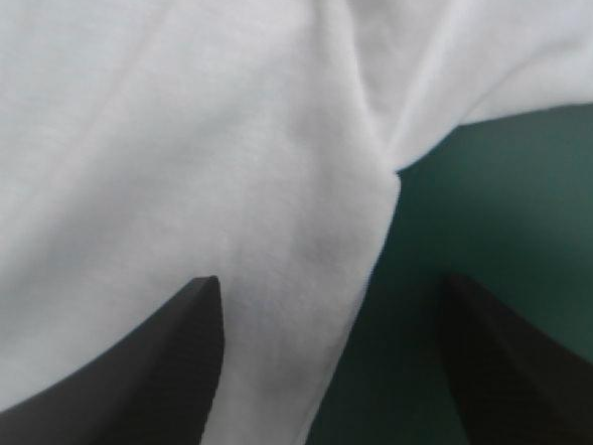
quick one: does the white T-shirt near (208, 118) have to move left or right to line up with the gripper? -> Right
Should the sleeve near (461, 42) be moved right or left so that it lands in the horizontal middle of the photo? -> Left
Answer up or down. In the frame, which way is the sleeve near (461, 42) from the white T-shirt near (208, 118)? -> Up
